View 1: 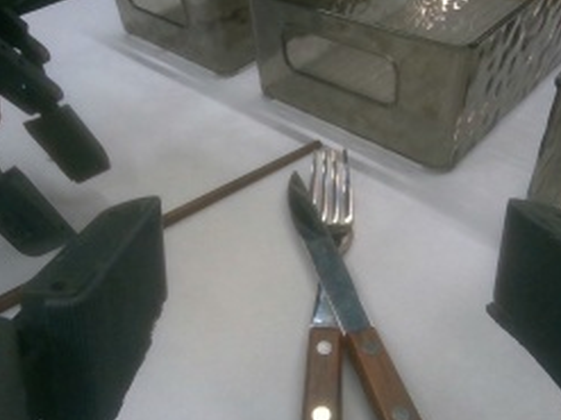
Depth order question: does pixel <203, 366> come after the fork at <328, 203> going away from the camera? Nope
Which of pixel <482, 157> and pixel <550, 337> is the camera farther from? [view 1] pixel <482, 157>
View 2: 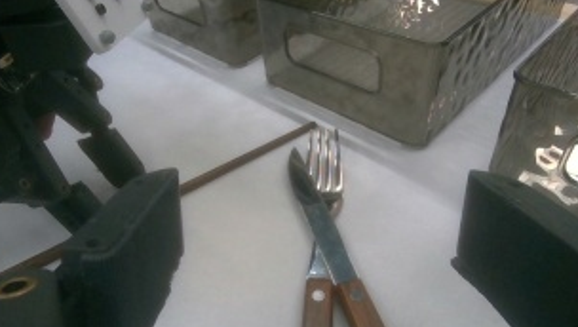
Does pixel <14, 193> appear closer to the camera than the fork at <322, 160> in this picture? Yep
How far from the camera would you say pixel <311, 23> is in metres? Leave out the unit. 0.278
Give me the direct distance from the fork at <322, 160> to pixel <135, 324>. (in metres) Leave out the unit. 0.214
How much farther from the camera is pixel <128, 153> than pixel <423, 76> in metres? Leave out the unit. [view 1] 0.078
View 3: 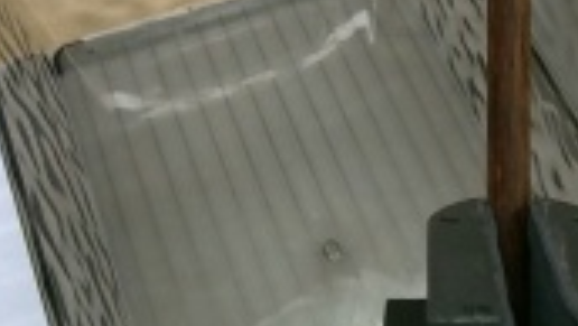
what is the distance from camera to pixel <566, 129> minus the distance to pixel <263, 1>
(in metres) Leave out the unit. -0.118
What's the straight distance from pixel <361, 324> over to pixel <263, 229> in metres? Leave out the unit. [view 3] 0.051
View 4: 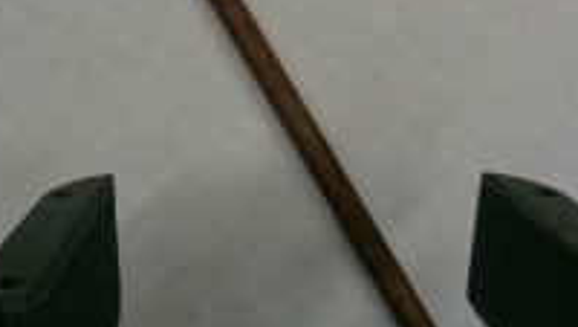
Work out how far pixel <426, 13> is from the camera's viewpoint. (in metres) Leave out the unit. 0.136
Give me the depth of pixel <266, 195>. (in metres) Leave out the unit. 0.127
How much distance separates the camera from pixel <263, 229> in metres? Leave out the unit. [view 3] 0.278
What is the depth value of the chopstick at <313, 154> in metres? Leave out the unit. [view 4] 0.129
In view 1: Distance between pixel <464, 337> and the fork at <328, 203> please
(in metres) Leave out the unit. 0.097
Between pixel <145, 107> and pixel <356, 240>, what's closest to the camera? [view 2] pixel <356, 240>
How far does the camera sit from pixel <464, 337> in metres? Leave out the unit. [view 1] 0.204
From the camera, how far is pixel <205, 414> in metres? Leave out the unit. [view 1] 0.192
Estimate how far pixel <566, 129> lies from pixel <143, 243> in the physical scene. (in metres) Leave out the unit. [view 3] 0.158
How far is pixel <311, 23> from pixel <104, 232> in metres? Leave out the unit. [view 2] 0.238
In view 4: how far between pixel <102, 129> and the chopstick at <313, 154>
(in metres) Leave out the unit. 0.043
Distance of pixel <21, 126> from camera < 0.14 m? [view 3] Nope
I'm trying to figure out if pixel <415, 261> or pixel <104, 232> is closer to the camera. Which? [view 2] pixel <104, 232>
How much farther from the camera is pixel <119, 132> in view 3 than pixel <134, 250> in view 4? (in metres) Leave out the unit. 0.183
